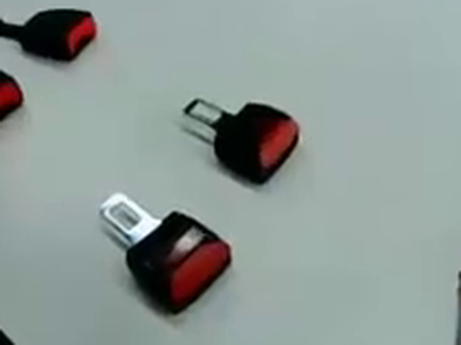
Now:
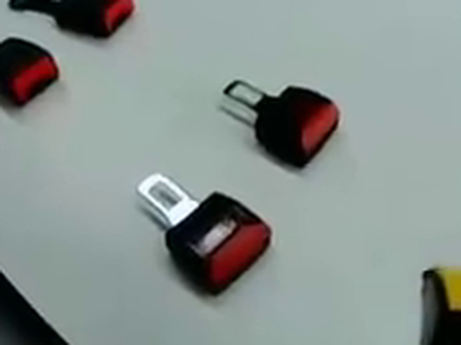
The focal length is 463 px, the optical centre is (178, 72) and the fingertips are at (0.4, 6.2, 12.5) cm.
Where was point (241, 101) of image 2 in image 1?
[200, 119]
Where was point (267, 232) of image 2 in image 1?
[227, 251]
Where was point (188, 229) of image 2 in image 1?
[149, 249]
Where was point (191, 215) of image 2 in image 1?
[151, 234]
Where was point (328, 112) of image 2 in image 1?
[287, 128]
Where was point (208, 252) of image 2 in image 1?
[169, 271]
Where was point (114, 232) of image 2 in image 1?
[78, 252]
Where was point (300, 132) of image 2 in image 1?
[259, 148]
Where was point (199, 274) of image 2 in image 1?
[161, 293]
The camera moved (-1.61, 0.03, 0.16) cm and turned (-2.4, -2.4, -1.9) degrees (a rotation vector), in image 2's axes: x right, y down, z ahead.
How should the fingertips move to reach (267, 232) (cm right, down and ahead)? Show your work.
Match in image 1: (227, 251)
Lens distortion: too large to triangulate
Depth by eye ≈ 25.7 cm
Right of the camera ≈ 5.3 cm
Down from the camera ≈ 9.4 cm
From the fingertips = (right, down, depth) - fingertips = (5.3, 9.4, 25.7) - (0.4, 6.2, 12.5) = (4.9, 3.2, 13.2) cm
Between the fingers? no
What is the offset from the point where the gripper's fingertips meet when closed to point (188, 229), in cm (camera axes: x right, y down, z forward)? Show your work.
Match in image 1: (149, 249)
Lens distortion: too large to triangulate
Depth by eye ≈ 25.7 cm
Right of the camera ≈ 0.6 cm
Down from the camera ≈ 9.1 cm
From the fingertips = (right, down, depth) - fingertips = (0.6, 9.1, 25.7) - (0.4, 6.2, 12.5) = (0.2, 2.9, 13.2) cm
Between the fingers? no
